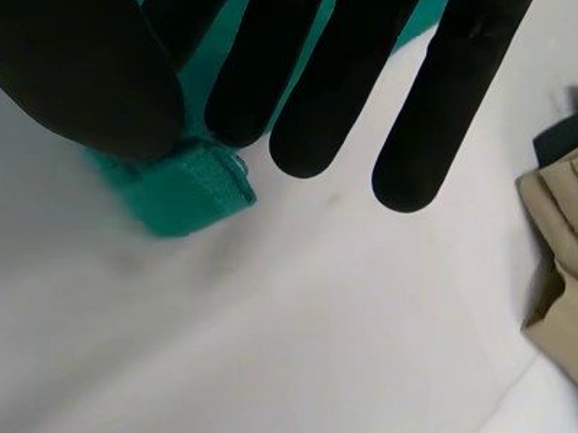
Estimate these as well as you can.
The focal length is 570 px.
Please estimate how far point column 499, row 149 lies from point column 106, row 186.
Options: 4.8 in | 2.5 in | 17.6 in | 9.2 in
9.2 in
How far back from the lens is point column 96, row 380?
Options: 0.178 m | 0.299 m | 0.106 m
0.178 m
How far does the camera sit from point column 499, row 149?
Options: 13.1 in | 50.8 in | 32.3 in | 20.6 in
13.1 in
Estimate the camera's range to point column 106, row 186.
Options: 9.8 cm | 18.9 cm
18.9 cm
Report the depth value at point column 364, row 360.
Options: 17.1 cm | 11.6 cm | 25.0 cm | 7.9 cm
25.0 cm
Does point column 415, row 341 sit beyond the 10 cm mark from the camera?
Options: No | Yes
Yes
